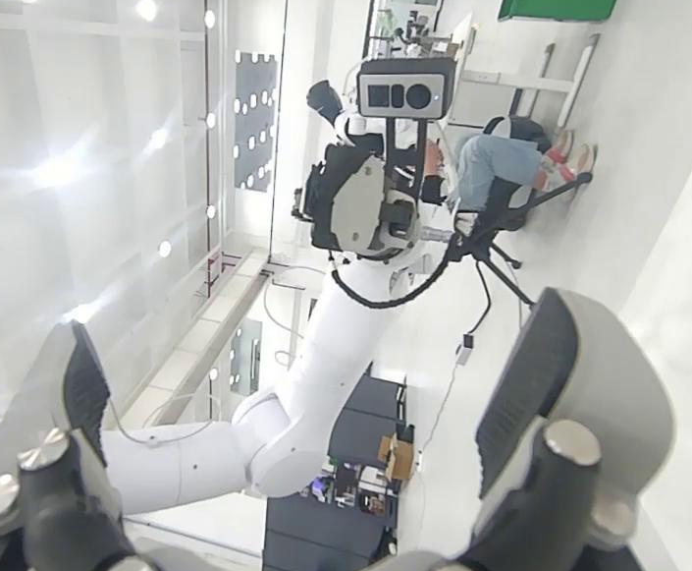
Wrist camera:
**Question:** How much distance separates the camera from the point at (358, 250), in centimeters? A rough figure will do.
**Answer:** ~27 centimeters.

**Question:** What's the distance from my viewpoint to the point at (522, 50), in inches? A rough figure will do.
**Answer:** ~135 inches.

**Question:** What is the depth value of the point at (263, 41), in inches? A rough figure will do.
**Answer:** ~303 inches.

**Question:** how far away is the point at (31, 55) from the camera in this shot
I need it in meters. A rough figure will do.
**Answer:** ~4.48 meters.

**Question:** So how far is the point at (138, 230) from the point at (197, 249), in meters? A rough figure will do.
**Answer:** ~1.79 meters.

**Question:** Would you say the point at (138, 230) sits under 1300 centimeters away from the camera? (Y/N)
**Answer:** Y.

